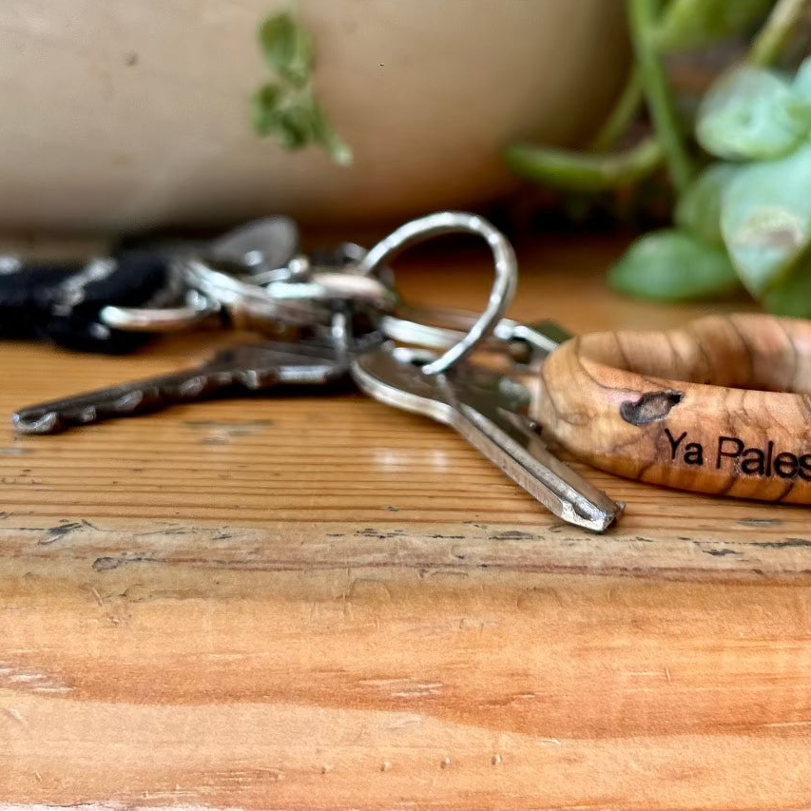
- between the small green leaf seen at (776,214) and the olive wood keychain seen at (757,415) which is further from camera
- the small green leaf
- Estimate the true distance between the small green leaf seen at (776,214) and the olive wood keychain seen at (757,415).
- 4.5 centimetres
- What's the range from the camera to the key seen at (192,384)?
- 17.1 centimetres
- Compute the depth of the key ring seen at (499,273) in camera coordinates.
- 17.7 centimetres
